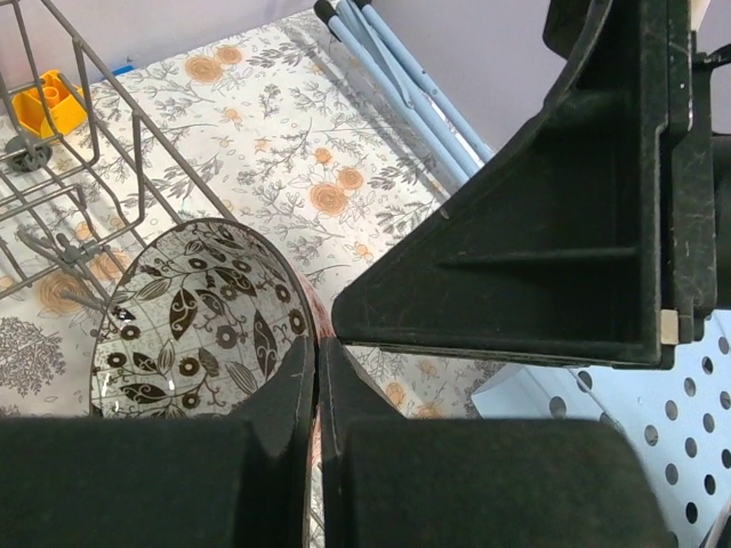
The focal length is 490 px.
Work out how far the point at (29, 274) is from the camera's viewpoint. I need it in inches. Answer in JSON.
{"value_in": 14.5}
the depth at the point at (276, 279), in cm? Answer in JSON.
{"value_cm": 17.6}
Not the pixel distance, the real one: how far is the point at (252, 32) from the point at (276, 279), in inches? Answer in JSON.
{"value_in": 20.1}
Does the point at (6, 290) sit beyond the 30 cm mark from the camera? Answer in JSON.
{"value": true}
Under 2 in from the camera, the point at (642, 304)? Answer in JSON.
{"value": false}
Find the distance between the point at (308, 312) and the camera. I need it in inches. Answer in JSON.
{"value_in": 6.0}
